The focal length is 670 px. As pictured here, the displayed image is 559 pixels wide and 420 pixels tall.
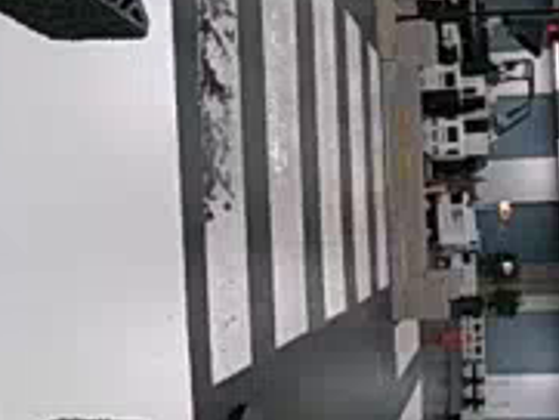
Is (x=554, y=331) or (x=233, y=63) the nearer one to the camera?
(x=233, y=63)

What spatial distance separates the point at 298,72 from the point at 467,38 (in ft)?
21.648

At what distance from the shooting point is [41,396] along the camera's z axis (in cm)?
51.0

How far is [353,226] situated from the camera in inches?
197.08

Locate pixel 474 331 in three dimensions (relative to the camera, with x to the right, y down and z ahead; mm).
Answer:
(3411, 2150, 11367)

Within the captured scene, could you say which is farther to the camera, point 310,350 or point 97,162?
point 310,350

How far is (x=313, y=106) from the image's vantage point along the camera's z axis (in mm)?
4141

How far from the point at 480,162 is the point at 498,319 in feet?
10.131

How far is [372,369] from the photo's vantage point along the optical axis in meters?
5.454

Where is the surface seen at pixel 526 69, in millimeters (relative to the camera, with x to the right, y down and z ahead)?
(4104, -2354, 10711)

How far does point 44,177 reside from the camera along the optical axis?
528 millimetres

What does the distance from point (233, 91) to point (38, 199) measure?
2.447 metres

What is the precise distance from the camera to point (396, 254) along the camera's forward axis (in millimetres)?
6714

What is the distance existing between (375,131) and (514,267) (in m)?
6.082

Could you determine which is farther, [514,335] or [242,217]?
[514,335]

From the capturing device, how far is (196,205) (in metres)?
2.517

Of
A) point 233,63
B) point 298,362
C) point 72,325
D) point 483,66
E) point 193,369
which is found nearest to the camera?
point 72,325

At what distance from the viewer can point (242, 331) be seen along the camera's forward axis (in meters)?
2.885

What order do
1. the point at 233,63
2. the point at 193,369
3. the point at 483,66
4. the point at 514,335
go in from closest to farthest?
the point at 193,369 < the point at 233,63 < the point at 483,66 < the point at 514,335

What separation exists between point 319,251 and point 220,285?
1464 millimetres

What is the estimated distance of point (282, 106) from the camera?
3.560 metres

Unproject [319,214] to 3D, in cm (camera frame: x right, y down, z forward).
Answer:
(25.6, 3.0, 412.5)

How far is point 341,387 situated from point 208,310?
2130mm
